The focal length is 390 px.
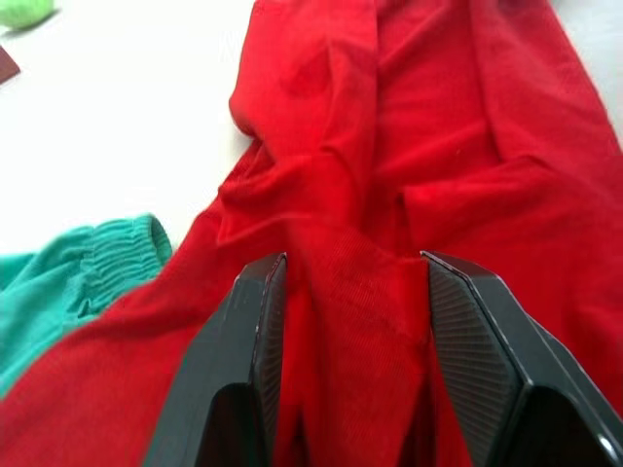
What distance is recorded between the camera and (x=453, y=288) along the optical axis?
3.08 inches

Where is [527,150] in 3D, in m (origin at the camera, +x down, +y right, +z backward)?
(-0.029, 0.074, -0.131)

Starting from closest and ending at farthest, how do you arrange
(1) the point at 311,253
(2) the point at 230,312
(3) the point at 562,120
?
(2) the point at 230,312 → (1) the point at 311,253 → (3) the point at 562,120

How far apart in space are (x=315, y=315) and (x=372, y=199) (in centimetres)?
5.6

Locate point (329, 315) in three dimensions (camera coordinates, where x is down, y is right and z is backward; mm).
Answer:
(20, 4, -92)

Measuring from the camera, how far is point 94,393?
3.83 inches

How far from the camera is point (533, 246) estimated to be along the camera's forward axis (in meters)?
0.110

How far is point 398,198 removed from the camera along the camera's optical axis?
0.133m

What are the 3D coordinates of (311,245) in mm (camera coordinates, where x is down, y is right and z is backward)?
(3, 0, -105)

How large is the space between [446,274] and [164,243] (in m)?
0.124

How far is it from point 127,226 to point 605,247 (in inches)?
6.48

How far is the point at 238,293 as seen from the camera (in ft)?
0.242

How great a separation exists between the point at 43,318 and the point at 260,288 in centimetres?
11.1

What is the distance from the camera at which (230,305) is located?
71 mm

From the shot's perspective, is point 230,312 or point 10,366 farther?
point 10,366

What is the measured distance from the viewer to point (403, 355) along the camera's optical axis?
0.087 m

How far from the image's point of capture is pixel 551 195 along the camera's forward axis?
11.6 cm

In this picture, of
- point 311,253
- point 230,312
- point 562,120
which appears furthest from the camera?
point 562,120

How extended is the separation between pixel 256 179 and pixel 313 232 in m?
0.037

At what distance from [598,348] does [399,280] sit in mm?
50

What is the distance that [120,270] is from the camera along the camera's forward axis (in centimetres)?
14.8

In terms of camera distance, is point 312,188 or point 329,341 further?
point 312,188

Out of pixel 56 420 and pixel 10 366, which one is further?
pixel 10 366
